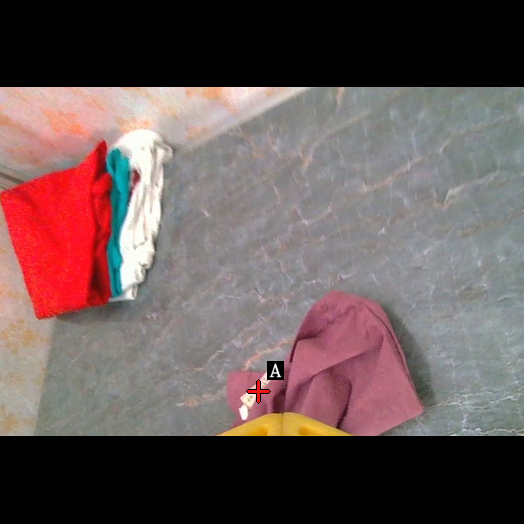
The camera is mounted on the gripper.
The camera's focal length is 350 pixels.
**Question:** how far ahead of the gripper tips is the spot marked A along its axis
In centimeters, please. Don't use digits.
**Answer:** fifteen centimetres

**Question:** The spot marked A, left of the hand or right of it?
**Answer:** left

